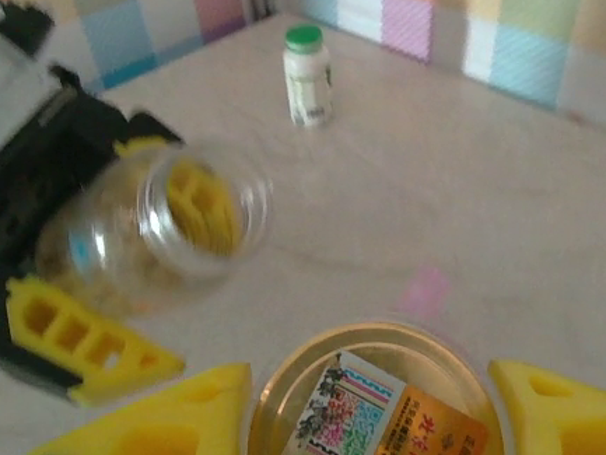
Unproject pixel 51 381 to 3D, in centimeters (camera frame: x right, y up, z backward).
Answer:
(-7.8, -4.7, -17.7)

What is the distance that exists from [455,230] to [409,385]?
1.409ft

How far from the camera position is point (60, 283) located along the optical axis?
183 millimetres

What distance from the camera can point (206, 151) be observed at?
0.513ft

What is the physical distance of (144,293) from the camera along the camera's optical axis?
0.593ft

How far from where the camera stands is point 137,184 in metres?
0.156

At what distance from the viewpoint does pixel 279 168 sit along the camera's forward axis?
0.576 metres

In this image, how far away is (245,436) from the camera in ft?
0.240

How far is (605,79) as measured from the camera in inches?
21.30

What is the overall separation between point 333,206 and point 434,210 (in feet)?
0.312

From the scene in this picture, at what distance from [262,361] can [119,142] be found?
250 mm

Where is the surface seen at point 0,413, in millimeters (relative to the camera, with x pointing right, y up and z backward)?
(-214, -131, -409)

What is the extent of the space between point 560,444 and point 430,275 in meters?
0.399

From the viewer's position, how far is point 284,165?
579 mm

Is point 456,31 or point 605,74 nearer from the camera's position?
point 605,74

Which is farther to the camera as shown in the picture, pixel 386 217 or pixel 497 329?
pixel 386 217

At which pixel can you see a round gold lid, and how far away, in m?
(375, 430), 0.074 m

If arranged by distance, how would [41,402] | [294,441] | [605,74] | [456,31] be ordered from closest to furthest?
[294,441]
[41,402]
[605,74]
[456,31]
